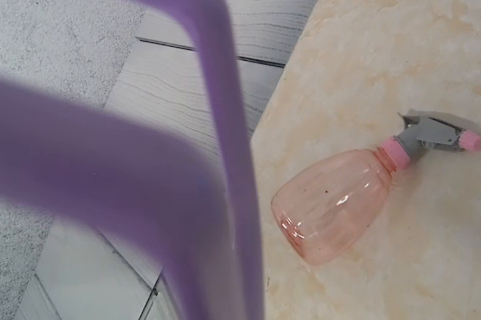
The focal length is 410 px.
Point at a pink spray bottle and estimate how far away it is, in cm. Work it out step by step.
Pixel: (327, 205)
Edges: (286, 238), (447, 119)
Size in the image = √((447 - 286)² + (238 - 119)²) = 200 px
Actual size ≈ 18.5 cm
Distance from the camera = focal length × actual size / size in the image = 410 × 18.5 / 200 = 37.9 cm
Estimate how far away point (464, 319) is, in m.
0.324
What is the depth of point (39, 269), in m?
0.668
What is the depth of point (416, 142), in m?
0.395
